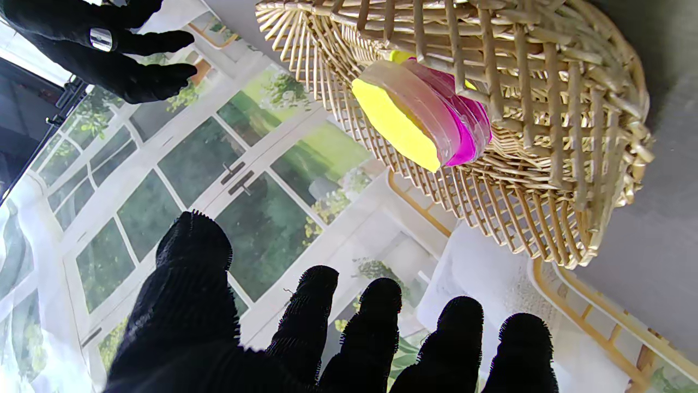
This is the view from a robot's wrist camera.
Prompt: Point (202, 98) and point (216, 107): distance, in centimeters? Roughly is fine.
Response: Approximately 6cm.

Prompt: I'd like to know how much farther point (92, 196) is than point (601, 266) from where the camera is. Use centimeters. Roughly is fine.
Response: Approximately 46cm.

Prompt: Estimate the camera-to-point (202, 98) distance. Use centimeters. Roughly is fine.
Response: Approximately 81cm.

